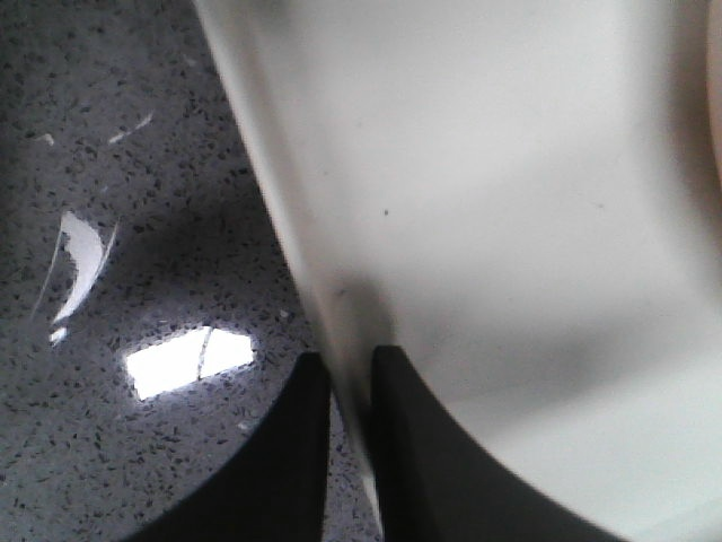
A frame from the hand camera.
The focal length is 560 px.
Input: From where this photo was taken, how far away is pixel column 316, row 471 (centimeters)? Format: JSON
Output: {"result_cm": 8.1}
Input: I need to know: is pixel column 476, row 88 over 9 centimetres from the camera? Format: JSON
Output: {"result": true}
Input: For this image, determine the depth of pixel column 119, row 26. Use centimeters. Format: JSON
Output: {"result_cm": 17.8}
